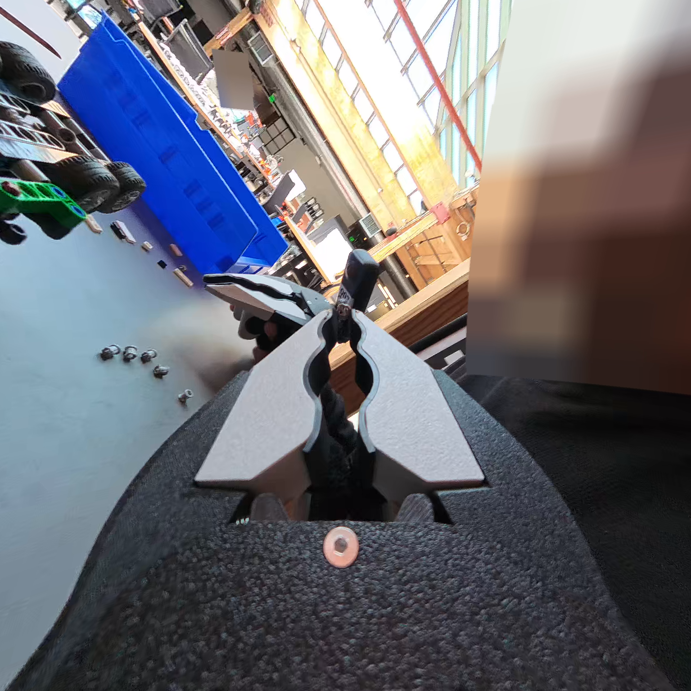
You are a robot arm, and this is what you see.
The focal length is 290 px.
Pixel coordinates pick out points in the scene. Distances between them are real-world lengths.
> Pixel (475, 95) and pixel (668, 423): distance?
6.747 metres
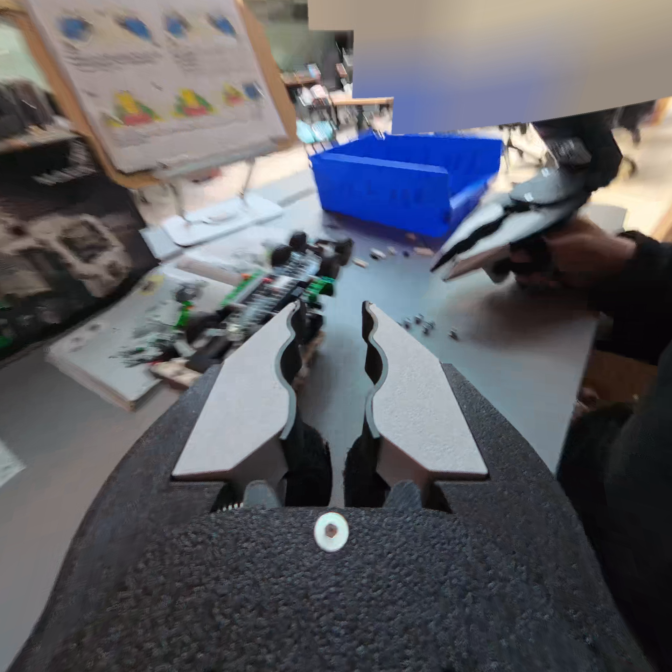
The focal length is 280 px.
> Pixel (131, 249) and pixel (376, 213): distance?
0.393 metres
